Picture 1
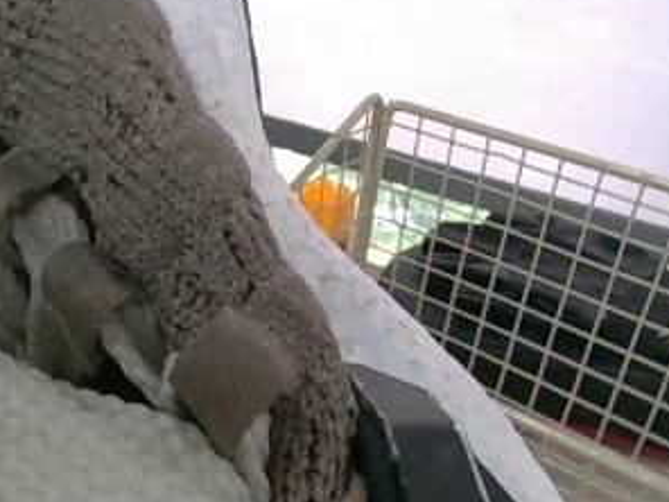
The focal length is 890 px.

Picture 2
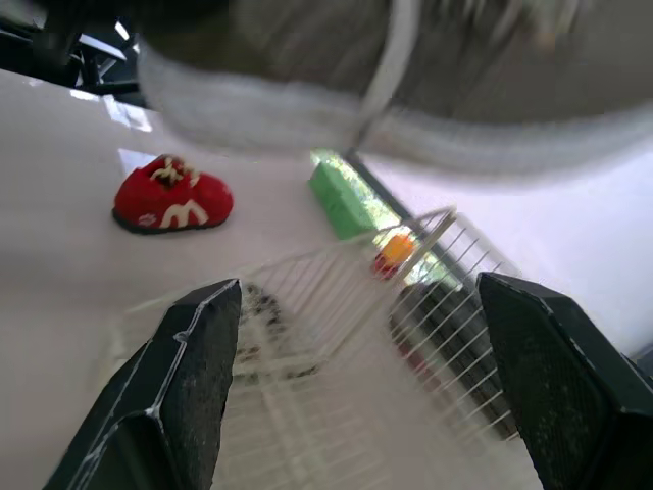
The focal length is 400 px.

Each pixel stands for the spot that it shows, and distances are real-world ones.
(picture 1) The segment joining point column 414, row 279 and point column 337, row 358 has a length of 47 centimeters.
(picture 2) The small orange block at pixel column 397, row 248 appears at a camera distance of 54 centimeters.
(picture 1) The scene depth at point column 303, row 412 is 7 centimeters.
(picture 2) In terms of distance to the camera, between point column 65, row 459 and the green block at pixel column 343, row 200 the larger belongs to the green block at pixel column 343, row 200.
